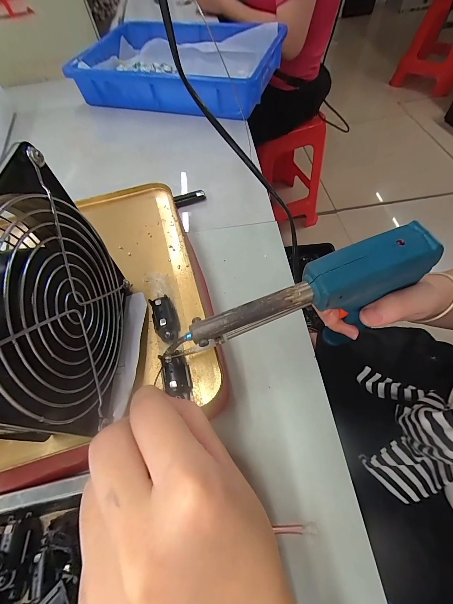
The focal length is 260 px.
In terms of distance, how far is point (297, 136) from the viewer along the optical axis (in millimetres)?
985

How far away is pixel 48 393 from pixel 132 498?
0.074m

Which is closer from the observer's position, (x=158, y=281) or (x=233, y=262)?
(x=158, y=281)

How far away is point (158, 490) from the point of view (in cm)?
8.8

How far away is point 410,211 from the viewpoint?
1453mm

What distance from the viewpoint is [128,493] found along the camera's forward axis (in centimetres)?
8.9

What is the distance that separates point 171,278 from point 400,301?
0.176 metres

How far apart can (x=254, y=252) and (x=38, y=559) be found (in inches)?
12.39

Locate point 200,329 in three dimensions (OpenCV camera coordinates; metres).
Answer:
(-0.016, 0.017, 0.159)

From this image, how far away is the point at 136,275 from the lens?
228 millimetres

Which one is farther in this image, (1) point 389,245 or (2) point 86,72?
(2) point 86,72

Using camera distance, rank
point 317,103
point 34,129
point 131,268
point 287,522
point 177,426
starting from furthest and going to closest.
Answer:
point 317,103
point 34,129
point 131,268
point 287,522
point 177,426

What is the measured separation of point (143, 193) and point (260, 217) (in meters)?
0.145

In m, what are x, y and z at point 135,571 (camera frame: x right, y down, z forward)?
(-0.026, 0.078, 0.075)

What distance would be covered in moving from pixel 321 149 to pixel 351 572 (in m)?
1.265

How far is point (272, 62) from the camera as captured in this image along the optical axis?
496 mm

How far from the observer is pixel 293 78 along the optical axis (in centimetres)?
79.2

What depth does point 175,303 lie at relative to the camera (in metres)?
0.210

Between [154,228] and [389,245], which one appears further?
[154,228]

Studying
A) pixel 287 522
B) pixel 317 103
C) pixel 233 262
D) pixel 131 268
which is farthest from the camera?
pixel 317 103

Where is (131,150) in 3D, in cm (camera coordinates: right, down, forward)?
(-15.7, -25.1, 43.0)

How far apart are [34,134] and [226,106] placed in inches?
16.05

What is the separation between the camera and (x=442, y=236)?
1474mm
